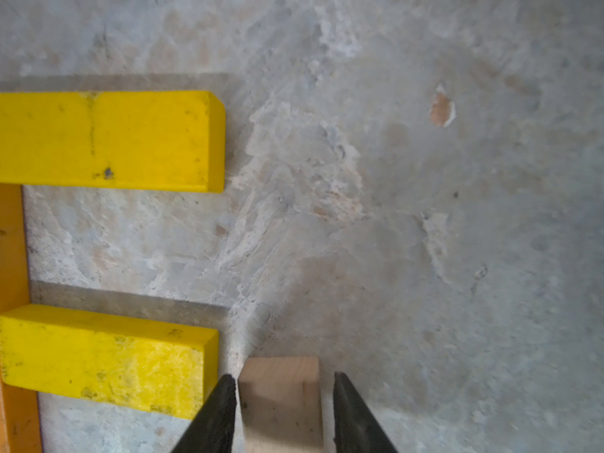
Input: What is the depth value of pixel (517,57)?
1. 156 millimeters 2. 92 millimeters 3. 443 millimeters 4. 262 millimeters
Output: 2
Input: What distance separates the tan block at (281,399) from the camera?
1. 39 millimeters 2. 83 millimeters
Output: 2
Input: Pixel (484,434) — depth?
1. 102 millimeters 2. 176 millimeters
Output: 1
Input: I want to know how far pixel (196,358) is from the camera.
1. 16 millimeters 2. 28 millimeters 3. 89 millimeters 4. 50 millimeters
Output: 3
